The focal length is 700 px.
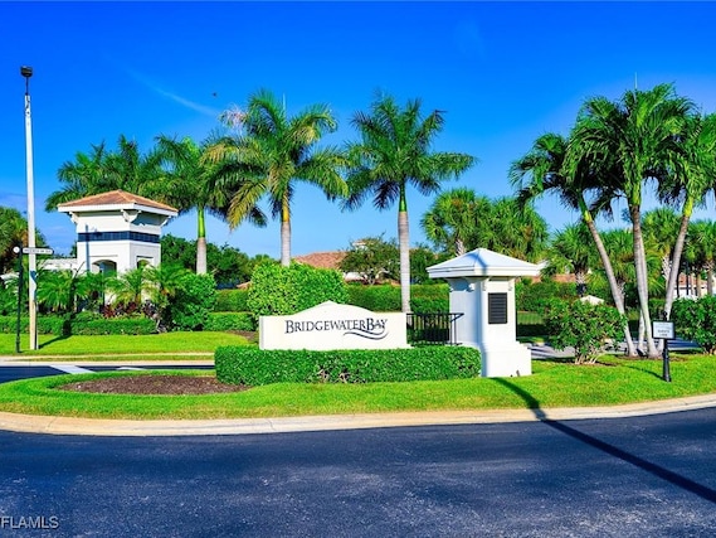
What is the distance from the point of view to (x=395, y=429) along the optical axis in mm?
11559

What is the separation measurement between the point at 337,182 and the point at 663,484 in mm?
23591

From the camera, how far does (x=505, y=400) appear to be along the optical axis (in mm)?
13303

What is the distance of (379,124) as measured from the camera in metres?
31.2

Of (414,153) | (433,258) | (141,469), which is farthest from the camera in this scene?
(433,258)

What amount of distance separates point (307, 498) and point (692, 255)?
4719 cm

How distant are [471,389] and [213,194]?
86.3 ft

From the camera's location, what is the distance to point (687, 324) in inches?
790

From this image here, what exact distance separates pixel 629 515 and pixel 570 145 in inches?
531

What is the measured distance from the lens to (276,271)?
105 feet

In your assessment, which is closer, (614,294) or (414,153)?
(614,294)

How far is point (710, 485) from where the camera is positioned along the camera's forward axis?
8059mm

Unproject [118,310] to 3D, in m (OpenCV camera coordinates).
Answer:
(-11.28, 1.96, 33.32)

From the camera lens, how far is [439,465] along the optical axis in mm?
9047

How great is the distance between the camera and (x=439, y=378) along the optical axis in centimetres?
1547

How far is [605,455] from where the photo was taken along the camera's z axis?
31.5ft

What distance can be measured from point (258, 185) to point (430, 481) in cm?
2422

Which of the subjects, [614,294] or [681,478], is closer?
[681,478]

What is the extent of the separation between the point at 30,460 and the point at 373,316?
8.10 metres

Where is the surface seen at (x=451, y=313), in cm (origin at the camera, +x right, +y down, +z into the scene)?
(229, 108, 1714)

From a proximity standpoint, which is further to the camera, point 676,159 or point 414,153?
point 414,153

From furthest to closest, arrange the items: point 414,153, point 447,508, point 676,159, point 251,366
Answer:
point 414,153 → point 676,159 → point 251,366 → point 447,508

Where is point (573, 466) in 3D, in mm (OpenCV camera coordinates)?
(2774, 2547, 8959)
